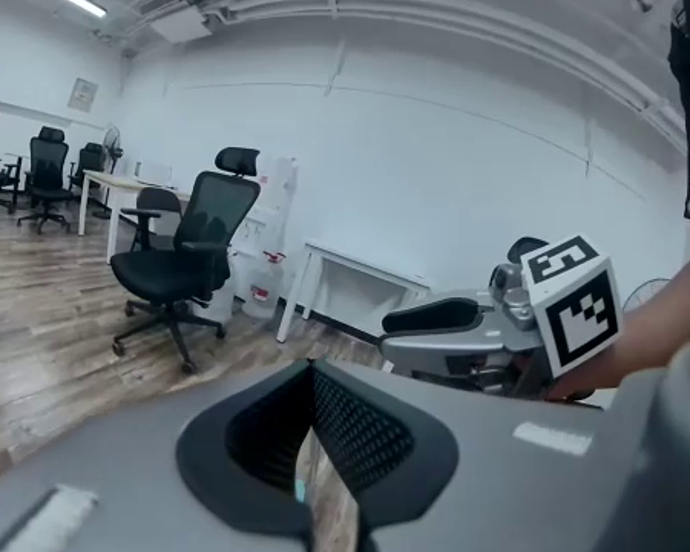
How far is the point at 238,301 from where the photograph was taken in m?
1.89

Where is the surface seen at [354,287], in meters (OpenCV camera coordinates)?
(0.087, 0.100, 2.015)

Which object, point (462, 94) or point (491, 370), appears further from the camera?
point (462, 94)

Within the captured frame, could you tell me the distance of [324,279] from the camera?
2.05 m

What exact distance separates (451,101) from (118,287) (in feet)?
10.09

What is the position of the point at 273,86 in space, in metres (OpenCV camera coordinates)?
(-0.663, -1.919, 1.818)

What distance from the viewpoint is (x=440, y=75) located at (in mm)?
1562

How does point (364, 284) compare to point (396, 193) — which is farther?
point (364, 284)

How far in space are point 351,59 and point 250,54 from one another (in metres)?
1.22

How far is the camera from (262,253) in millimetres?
1742

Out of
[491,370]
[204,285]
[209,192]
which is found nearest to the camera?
[491,370]

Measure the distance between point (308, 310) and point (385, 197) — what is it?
118.3cm

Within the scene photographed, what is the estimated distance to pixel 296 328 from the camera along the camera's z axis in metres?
1.85

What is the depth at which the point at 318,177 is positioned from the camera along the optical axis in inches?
74.81

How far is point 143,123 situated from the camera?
2.19 metres

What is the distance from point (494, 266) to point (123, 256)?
8.235ft

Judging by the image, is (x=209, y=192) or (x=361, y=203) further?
(x=361, y=203)

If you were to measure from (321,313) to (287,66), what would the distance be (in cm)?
251.4

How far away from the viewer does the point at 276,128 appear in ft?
6.19

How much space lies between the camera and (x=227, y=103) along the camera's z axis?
6.321 feet

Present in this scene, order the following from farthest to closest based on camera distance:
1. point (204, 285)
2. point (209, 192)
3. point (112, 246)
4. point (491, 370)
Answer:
point (112, 246)
point (209, 192)
point (204, 285)
point (491, 370)

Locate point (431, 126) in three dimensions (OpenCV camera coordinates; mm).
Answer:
(754, -1206, 1666)

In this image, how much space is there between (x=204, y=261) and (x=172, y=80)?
3.32m
